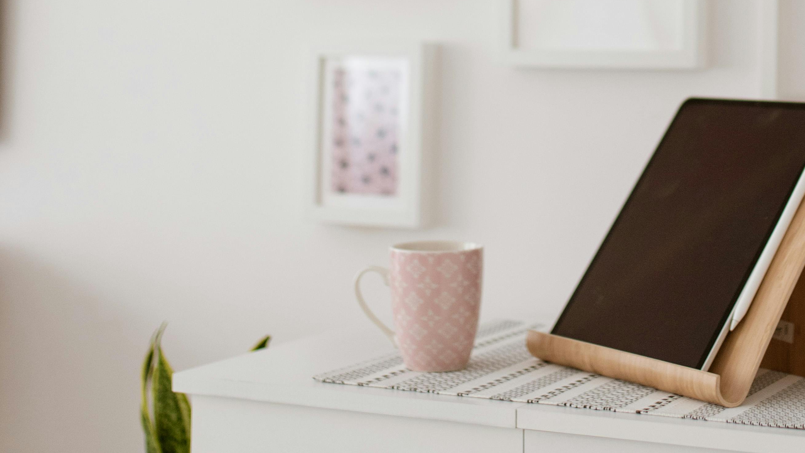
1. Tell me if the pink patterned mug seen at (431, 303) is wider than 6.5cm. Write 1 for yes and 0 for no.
1
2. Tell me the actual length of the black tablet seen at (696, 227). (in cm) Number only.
22
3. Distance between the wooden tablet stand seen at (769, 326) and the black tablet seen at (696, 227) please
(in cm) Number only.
12
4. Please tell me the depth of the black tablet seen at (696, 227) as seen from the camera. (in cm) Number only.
165
